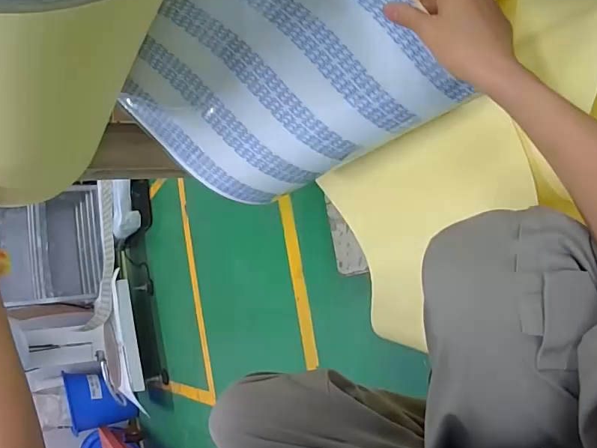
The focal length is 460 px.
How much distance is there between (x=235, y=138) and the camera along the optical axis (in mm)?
499

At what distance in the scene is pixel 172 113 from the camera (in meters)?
0.52

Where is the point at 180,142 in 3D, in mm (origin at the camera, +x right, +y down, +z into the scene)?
(-141, -99, 538)

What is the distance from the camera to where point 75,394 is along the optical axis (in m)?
2.36

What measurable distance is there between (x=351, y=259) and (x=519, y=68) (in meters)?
0.54

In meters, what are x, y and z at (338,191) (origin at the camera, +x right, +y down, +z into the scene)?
(0.057, -0.047, 0.654)

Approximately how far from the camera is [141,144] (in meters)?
0.62

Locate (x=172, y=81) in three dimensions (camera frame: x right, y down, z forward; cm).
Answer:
(-13.9, -16.0, 48.7)

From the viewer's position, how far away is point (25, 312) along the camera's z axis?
226.6 cm

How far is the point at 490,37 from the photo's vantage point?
282 mm

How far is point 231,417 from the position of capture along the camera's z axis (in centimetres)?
44.4

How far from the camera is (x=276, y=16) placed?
391 mm

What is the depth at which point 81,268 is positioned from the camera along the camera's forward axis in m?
2.65
